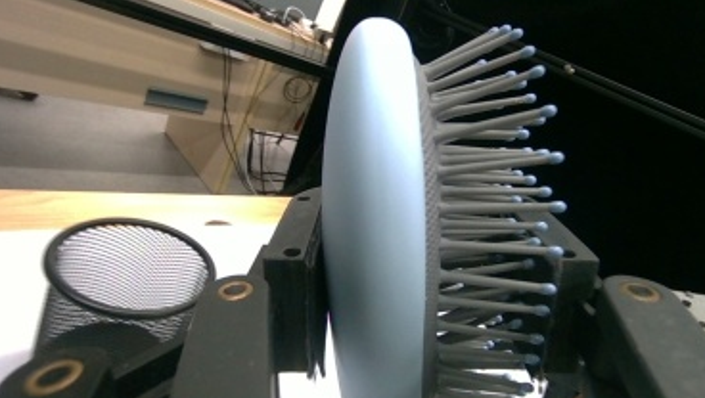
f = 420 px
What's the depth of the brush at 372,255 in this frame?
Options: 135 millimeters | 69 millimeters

69 millimeters

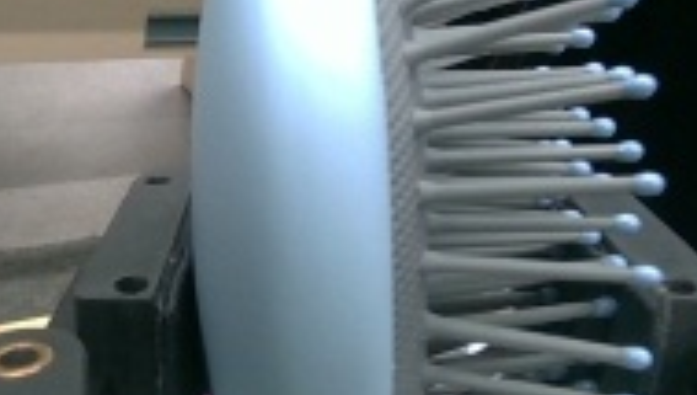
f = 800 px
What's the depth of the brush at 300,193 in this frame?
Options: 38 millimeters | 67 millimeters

67 millimeters

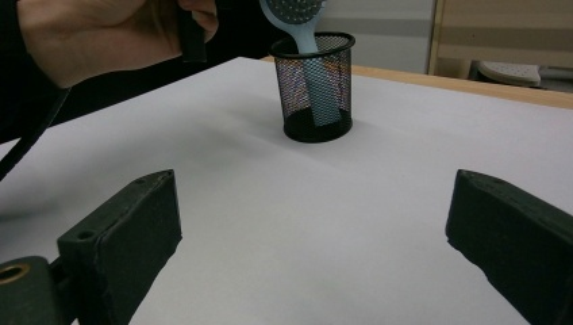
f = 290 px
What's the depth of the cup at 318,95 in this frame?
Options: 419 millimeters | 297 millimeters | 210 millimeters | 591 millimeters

297 millimeters

